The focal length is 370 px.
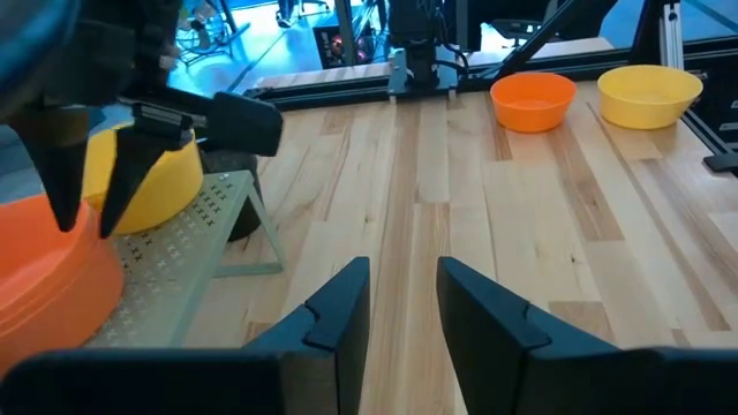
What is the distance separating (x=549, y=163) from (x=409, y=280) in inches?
10.30

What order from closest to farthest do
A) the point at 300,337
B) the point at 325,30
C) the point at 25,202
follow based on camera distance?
the point at 300,337 < the point at 25,202 < the point at 325,30

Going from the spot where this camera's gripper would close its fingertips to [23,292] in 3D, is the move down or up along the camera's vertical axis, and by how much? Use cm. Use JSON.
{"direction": "down", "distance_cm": 2.2}

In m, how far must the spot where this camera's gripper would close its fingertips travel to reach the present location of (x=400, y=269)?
0.300

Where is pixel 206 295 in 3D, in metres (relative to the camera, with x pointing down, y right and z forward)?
(0.096, -0.188, 0.425)

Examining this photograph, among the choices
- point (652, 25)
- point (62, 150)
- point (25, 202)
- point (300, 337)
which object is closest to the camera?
point (300, 337)

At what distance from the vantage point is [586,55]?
67.0 cm

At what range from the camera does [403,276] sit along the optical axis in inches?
15.69

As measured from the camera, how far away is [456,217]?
451 mm

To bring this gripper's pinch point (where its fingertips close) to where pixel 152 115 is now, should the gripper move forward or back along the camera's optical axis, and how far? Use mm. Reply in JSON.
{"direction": "forward", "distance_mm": 87}

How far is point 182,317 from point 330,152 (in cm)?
41.1

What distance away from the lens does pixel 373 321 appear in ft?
1.197

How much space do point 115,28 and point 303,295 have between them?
31.3cm

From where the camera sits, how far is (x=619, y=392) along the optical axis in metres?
0.039

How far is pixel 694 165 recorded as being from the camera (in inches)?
17.55

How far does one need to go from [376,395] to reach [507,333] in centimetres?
28.2

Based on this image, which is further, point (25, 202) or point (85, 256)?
point (25, 202)

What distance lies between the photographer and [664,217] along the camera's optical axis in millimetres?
396

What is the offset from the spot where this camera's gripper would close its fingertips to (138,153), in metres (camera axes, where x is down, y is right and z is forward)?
(-0.050, -0.135, 0.089)

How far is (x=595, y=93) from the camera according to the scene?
60.8 centimetres

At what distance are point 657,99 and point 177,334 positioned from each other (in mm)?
667

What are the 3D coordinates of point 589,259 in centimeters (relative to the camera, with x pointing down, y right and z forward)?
(4.9, 21.9, 37.3)

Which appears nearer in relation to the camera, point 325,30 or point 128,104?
point 128,104

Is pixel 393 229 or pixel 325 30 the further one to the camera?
pixel 325 30

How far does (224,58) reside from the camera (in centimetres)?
393.1

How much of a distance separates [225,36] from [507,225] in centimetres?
465.4

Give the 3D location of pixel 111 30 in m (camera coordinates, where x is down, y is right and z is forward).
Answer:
(-0.064, -0.093, 0.131)
